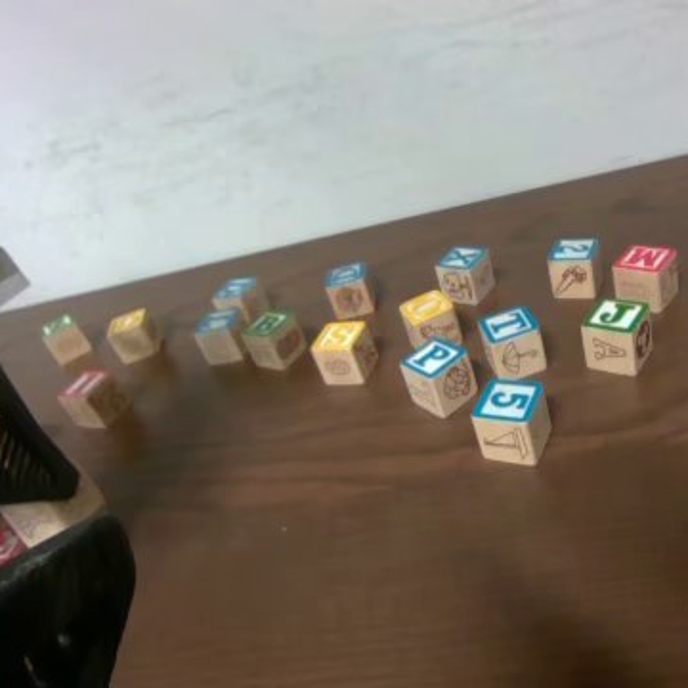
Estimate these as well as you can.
**With pixel x increasing to the right, is the image centre's x minus the red-rimmed cube at x=645, y=268's x-coordinate positive or negative?**
negative

**To stack the block at x=509, y=411 on top of the red-rimmed cube at x=645, y=268, which way across the picture must the block at x=509, y=411 be moved, left or right?**
right

